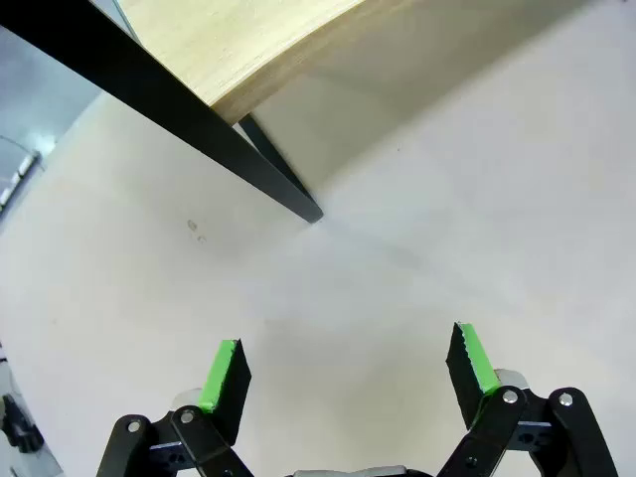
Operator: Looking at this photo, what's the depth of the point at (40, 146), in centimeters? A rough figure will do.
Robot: 30
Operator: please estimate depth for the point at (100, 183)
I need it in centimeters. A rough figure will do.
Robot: 28
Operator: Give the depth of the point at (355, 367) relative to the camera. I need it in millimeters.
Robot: 232
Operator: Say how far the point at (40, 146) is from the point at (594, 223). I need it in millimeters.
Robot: 530
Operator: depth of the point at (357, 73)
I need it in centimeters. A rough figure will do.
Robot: 25
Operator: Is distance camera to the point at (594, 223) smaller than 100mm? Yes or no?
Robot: no
